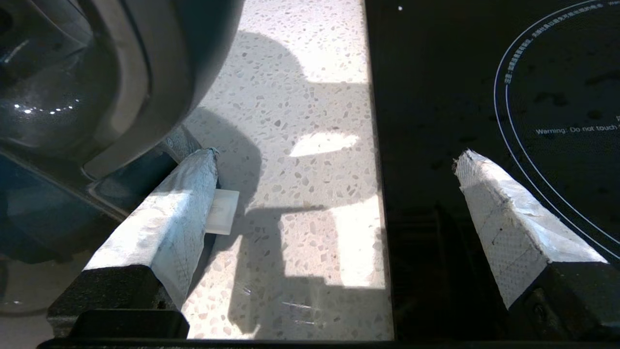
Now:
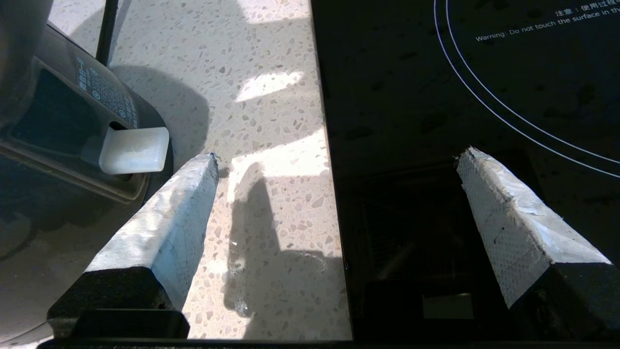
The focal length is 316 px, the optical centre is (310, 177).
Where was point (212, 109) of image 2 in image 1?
[264, 161]
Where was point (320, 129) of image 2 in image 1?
[375, 198]
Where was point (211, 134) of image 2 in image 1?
[262, 187]
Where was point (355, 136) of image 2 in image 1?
[413, 213]
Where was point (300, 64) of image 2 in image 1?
[356, 129]
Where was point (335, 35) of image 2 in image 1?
[395, 107]
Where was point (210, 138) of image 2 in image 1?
[260, 191]
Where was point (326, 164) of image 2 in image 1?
[379, 236]
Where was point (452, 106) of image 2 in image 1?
hidden
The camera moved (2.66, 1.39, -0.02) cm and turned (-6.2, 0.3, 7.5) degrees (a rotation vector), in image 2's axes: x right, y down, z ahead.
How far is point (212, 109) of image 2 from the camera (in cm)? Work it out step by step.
Match in image 1: (264, 161)
Lens distortion: small
Without the rotation = (264, 161) rotated by (6.2, -0.3, -7.5) degrees = (258, 133)
Shift in x = 258 - 212 = 46 px
Pixels from centre = 258 - 310 = -52 px
Depth = (focal length * move right - pixels from centre * move ahead) / shift = (316 * 2.66 - (-52) * (-0.02)) / 46 = (840.56 - 1.04) / 46 = 839.52 / 46 = 18.3 cm
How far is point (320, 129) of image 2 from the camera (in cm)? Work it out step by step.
Match in image 1: (375, 198)
Lens distortion: small
Without the rotation = (375, 198) rotated by (6.2, -0.3, -7.5) degrees = (373, 155)
Shift in x = 373 - 320 = 53 px
Pixels from centre = 373 - 310 = 63 px
Depth = (focal length * move right - pixels from centre * move ahead) / shift = (316 * 2.66 - 63 * (-0.02)) / 53 = (840.56 - (-1.26)) / 53 = 841.82 / 53 = 15.9 cm
